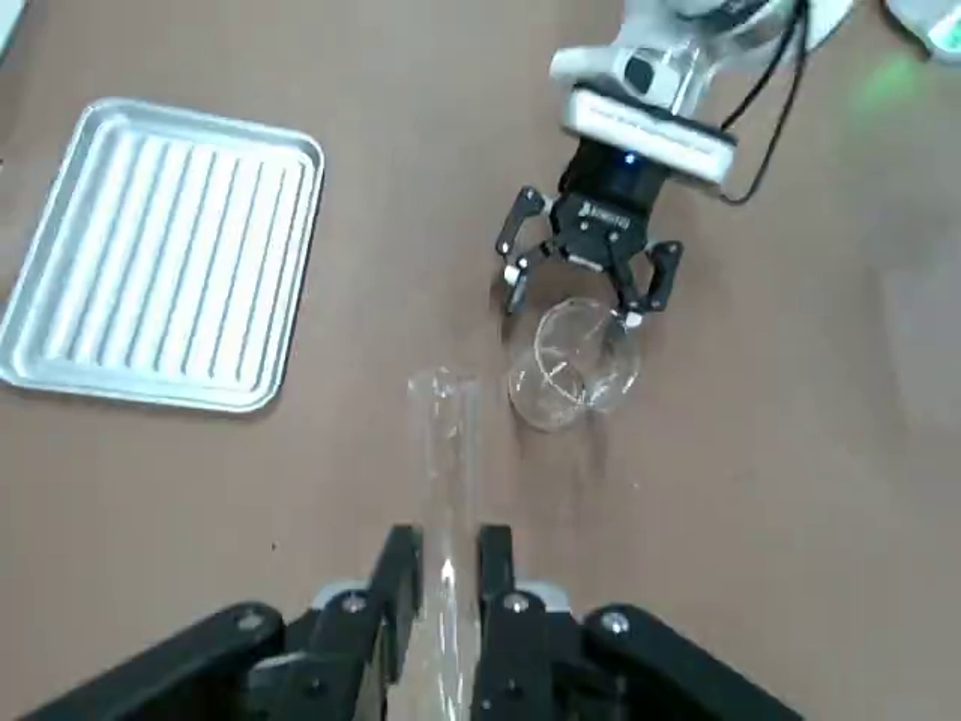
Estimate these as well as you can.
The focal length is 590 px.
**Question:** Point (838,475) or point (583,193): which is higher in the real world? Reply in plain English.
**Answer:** It's point (583,193).

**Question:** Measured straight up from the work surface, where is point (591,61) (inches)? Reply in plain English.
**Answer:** It's 6.2 inches up.

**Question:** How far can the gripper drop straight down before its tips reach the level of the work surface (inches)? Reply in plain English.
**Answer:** I'd estimate 11.6 inches.

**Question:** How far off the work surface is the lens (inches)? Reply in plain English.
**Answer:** It's 18.0 inches up.

